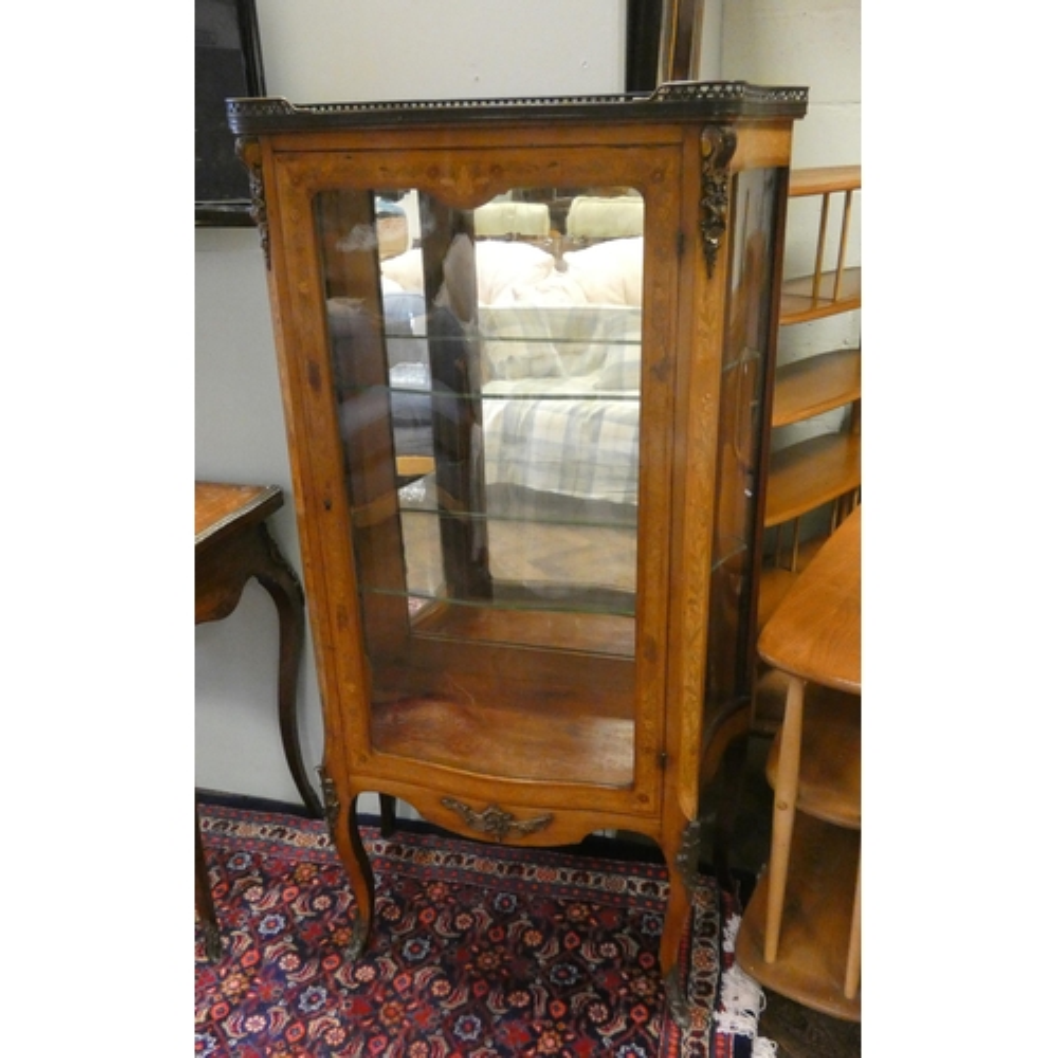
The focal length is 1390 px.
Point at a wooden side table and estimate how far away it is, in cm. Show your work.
Position in the image: (815, 792)
Endpoints: (807, 1004), (858, 508)
Span in pixels = √((858 − 807)² + (1004 − 508)²) = 499 px
Actual span ≈ 75.9 cm
Depth = focal length × actual span ÷ span in pixels = 1390 × 75.9 ÷ 499 = 211.4 cm
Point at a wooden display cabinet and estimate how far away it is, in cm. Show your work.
Position in the image: (527, 451)
Endpoints: (521, 102), (680, 1016)
Span in pixels = √((680 − 521)² + (1016 − 102)²) = 928 px
Actual span ≈ 135.1 cm
Depth = focal length × actual span ÷ span in pixels = 1390 × 135.1 ÷ 928 = 202.4 cm
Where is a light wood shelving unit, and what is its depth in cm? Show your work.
Position in the image: (807, 403)
Endpoints: (769, 733), (841, 166)
Span in pixels = √((841 − 769)² + (733 − 166)²) = 572 px
Actual span ≈ 103.8 cm
Depth = focal length × actual span ÷ span in pixels = 1390 × 103.8 ÷ 572 = 252.2 cm
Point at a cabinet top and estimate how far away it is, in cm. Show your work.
Position in the image: (527, 106)
Endpoints: (231, 119), (807, 98)
Span in pixels = √((807 − 231)² + (119 − 98)²) = 576 px
Actual span ≈ 73.2 cm
Depth = focal length × actual span ÷ span in pixels = 1390 × 73.2 ÷ 576 = 176.6 cm
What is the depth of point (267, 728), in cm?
264.3
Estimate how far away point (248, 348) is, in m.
2.339
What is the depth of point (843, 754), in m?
2.097
